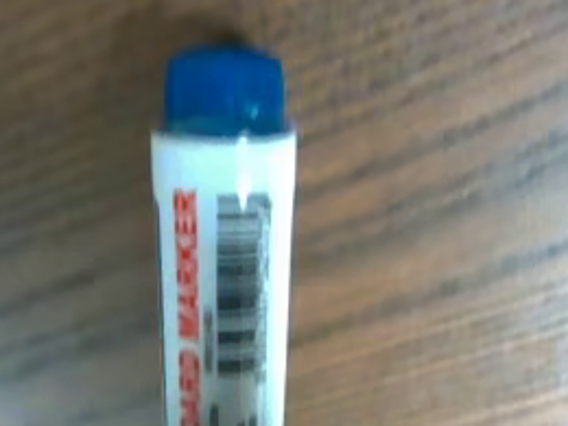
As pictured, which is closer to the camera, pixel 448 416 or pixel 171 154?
pixel 171 154

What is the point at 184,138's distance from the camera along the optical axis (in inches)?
2.69

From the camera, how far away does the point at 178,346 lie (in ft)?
0.247

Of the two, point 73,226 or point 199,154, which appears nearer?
point 199,154

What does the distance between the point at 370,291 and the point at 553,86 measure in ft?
0.108

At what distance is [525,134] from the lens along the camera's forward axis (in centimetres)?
8.6

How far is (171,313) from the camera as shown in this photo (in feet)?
0.245

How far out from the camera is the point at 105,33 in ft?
0.281

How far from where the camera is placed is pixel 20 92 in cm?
8.9

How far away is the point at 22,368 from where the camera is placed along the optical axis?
0.333 feet

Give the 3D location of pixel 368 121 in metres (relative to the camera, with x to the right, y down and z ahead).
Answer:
(0.010, -0.011, 0.087)

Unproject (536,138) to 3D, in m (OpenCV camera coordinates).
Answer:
(0.029, -0.009, 0.086)

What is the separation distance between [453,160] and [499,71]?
11mm

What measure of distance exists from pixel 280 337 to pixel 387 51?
3.5 centimetres

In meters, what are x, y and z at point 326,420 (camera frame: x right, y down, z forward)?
(0.006, 0.029, 0.100)

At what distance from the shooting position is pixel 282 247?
73 millimetres

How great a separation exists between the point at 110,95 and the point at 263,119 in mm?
27

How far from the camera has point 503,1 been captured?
8.2 centimetres
